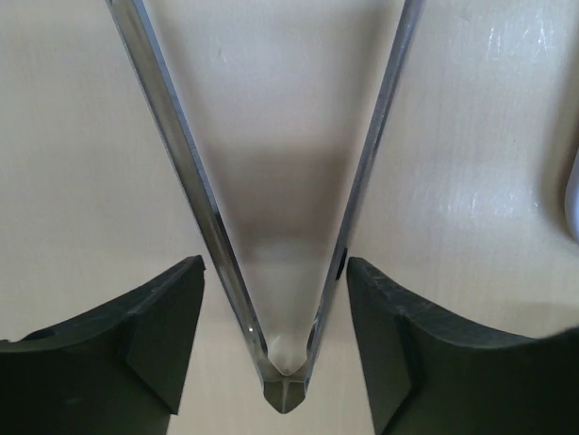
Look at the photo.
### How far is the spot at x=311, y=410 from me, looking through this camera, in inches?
Estimated at 8.3 inches.

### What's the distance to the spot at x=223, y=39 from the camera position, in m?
The spot at x=223, y=39 sits about 0.143 metres away.

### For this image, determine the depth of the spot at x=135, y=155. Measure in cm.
Depth: 16.5 centimetres.

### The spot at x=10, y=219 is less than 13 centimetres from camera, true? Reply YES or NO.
NO

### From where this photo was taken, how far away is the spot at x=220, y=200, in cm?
Looks like 16.8 centimetres.

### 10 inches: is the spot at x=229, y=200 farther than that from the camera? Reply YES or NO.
NO

